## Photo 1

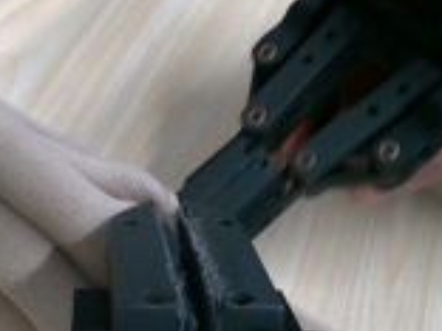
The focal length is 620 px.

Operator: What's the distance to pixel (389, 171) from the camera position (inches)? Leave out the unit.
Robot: 7.2
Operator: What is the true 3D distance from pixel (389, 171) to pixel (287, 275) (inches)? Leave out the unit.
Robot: 2.5
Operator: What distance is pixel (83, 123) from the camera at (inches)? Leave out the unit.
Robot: 8.8
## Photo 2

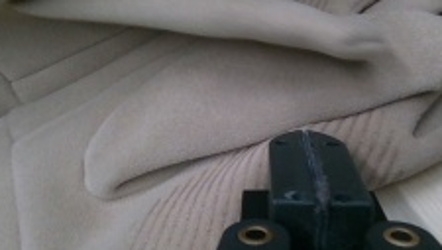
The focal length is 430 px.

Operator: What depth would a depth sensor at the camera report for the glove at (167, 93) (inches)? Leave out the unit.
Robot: 4.4
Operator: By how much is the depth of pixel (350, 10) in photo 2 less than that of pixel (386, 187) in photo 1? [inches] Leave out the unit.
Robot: 2.8
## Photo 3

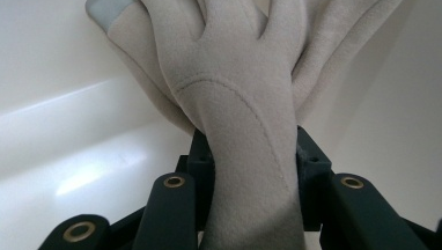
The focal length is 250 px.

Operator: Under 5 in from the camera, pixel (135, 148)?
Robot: No
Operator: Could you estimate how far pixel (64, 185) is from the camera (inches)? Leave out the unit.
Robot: 6.9
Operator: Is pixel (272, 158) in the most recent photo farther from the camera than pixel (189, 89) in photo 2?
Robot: No
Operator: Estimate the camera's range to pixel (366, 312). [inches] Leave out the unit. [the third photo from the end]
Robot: 9.4
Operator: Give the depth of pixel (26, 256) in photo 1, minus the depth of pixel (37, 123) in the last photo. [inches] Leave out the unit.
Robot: -3.0
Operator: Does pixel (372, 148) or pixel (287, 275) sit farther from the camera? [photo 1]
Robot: pixel (287, 275)
